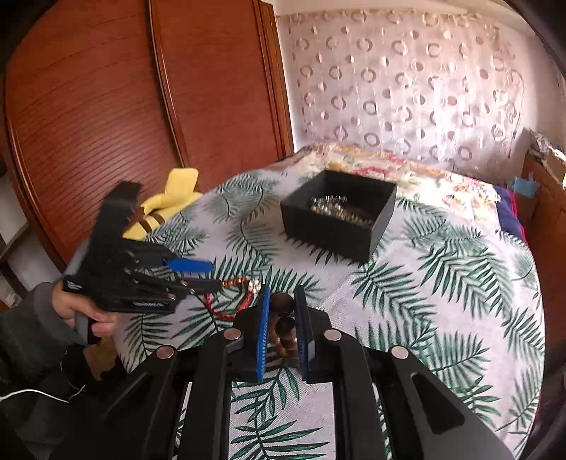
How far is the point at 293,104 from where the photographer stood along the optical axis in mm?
2080

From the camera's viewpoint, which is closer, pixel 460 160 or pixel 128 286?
pixel 128 286

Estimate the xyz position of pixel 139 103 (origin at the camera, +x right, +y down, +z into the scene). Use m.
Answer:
(-0.594, -0.565, 0.629)

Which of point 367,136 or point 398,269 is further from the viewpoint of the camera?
point 367,136

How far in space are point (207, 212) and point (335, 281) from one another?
293 mm

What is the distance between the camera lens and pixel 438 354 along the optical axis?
14.8 cm

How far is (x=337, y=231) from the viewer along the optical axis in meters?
0.25

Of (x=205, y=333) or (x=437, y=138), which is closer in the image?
(x=205, y=333)

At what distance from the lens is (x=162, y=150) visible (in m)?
0.81

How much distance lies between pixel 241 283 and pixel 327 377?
0.686 feet

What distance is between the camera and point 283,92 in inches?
76.47

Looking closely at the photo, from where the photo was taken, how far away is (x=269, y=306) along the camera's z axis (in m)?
0.10

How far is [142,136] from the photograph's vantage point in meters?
0.71

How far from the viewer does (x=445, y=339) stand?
15.6cm

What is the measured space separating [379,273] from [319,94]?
2.22 metres

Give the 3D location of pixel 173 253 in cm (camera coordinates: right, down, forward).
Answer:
(-13.7, 1.9, 25.0)

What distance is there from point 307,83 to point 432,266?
2.29 m
